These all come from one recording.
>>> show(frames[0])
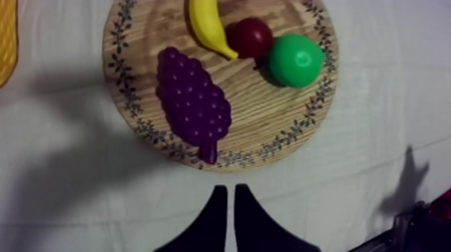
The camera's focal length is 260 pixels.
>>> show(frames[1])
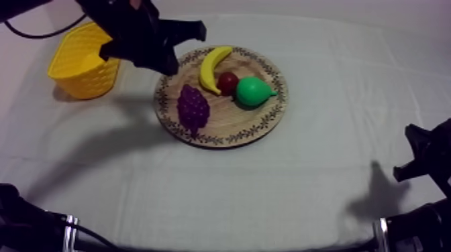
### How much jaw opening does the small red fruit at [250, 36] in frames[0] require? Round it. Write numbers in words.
Six centimetres

